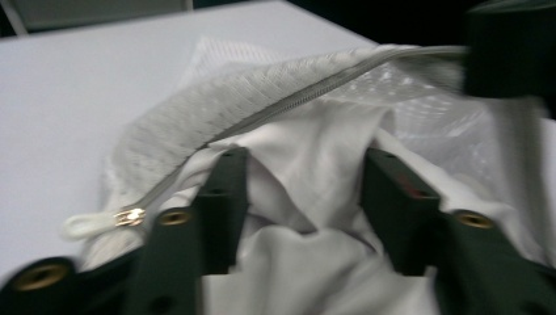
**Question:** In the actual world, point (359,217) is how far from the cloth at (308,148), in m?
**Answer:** 0.035 m

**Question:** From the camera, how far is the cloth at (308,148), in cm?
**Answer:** 11.8 cm

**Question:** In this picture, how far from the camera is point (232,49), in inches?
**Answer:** 13.0 in

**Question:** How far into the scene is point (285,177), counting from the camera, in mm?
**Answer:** 115 mm

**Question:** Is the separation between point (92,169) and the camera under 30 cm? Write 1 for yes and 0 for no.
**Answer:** 1

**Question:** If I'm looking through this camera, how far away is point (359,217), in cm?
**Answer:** 11.7 cm

